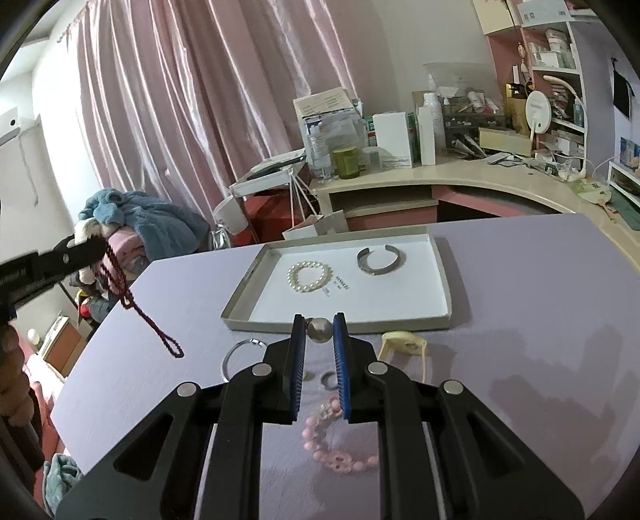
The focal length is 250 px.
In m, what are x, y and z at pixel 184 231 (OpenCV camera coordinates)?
(-0.668, -0.142, 1.092)

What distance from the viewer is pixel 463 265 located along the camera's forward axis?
12.65 inches

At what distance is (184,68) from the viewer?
2.362ft

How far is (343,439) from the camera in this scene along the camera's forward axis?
18.3cm

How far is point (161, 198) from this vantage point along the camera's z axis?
3.900 feet

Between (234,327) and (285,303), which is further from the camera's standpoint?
(285,303)

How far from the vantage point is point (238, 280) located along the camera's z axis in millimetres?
436

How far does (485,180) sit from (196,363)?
795mm

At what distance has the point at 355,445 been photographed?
0.574ft

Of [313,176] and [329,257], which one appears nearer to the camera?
[329,257]

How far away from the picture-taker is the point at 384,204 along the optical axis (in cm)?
76.0

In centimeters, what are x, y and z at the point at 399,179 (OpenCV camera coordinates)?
(23.8, -23.9, 67.8)

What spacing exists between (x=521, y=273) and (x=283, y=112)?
3.392 feet

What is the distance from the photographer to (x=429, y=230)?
14.55 inches

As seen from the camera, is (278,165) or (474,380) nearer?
(474,380)

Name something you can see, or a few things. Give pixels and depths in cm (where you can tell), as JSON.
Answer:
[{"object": "pearl bracelet", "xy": [309, 276]}, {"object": "grey metal cuff", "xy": [379, 260], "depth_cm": 37.4}, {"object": "tray", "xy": [438, 280], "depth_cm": 30.7}, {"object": "pink bead bracelet", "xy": [336, 443]}, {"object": "small ring", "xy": [330, 380]}, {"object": "bead string", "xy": [131, 300]}]

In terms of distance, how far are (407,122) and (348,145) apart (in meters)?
0.208

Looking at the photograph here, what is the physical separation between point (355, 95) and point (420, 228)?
737 mm
